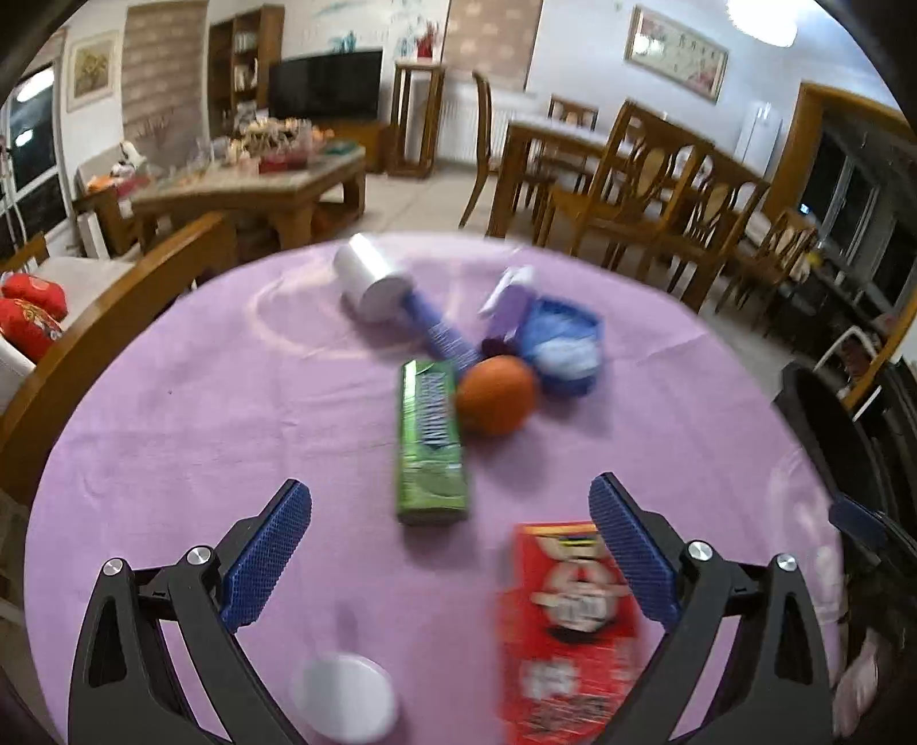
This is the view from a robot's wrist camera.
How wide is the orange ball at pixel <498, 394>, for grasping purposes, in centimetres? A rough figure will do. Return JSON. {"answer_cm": 4}
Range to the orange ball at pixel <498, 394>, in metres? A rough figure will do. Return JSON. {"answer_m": 0.16}
